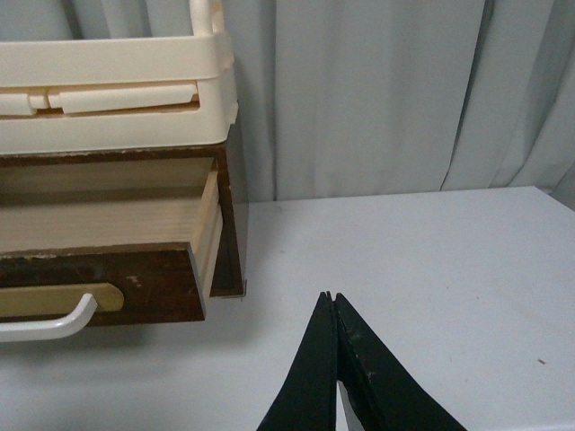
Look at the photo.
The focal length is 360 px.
Please estimate how far the spot at pixel (463,333) lies from the drawer at (135,285).
A: 118 centimetres
B: 38 centimetres
C: 22 centimetres
D: 67 centimetres
B: 38 centimetres
Please estimate how far the spot at pixel (420,114) lies from the spot at pixel (33,75).
A: 56 centimetres
B: 14 centimetres
C: 28 centimetres
D: 7 centimetres
A: 56 centimetres
Please estimate how far the spot at pixel (229,311) lies from the spot at pixel (119,377).
A: 15 centimetres
B: 7 centimetres
A: 15 centimetres
Please estimate how far the spot at pixel (24,98) lies from the spot at pixel (392,194).
A: 124 centimetres
B: 30 centimetres
C: 250 centimetres
D: 62 centimetres
D: 62 centimetres
Determine whether the drawer at (135,285) is located at a distance greater than 58 centimetres from the camera.
A: Yes
B: No
B: No
which one closer to camera, the spot at pixel (392,194) or the spot at pixel (119,377)?
A: the spot at pixel (119,377)
B: the spot at pixel (392,194)
A: the spot at pixel (119,377)
Is the spot at pixel (33,75) less than 78 centimetres out from the lens?
A: No
B: Yes
B: Yes
